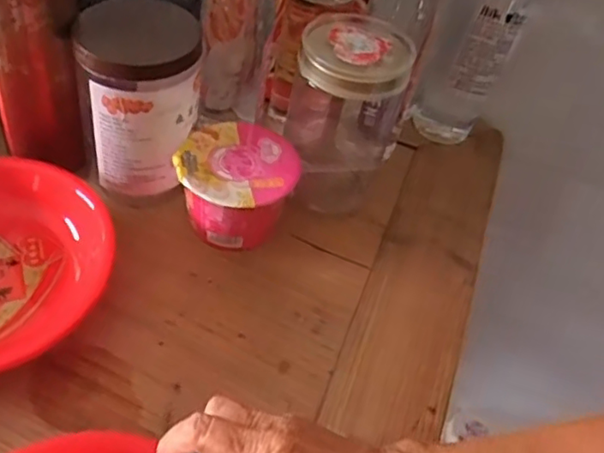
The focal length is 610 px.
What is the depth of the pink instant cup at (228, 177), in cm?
51.6
